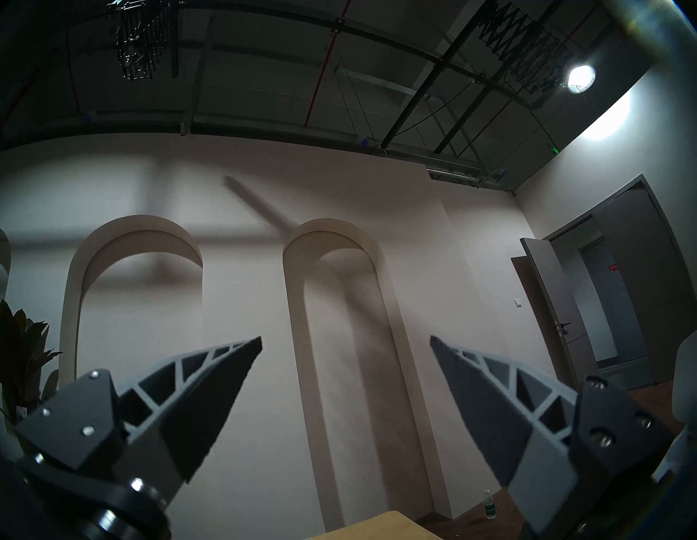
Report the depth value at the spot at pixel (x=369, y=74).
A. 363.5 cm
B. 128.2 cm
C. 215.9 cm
A

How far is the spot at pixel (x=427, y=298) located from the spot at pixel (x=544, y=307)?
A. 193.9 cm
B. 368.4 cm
A

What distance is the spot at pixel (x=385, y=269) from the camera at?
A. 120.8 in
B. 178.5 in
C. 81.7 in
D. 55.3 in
C

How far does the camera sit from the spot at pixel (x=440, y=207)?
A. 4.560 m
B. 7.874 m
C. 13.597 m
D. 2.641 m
D

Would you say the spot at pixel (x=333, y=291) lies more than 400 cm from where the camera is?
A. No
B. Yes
A

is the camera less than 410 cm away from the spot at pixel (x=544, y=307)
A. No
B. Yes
B

